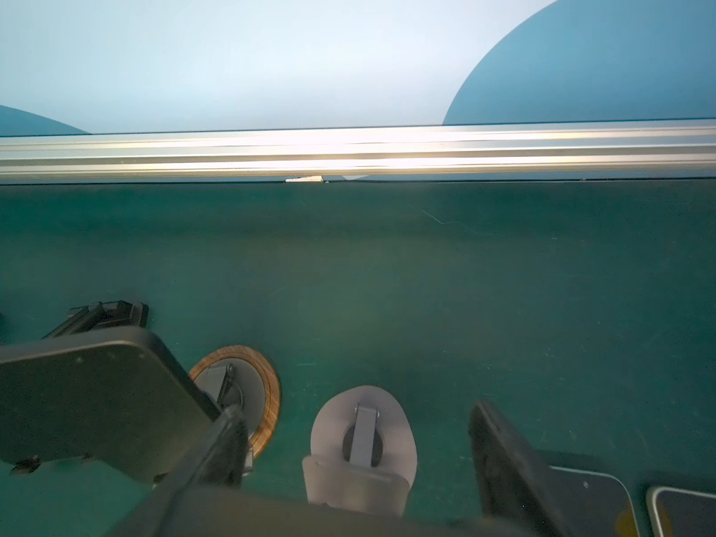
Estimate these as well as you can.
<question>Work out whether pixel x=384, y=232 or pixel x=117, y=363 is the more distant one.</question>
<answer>Pixel x=384, y=232.</answer>
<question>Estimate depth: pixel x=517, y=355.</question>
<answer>Around 28.0 centimetres.</answer>
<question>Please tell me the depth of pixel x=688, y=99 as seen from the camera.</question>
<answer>Around 28.5 centimetres.</answer>
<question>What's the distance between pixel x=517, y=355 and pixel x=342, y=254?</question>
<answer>Around 18.9 centimetres.</answer>
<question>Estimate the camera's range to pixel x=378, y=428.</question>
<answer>Around 25.9 centimetres.</answer>
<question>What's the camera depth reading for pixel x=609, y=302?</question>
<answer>Around 29.6 centimetres.</answer>
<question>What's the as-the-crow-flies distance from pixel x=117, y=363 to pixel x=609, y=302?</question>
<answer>Around 38.1 centimetres.</answer>
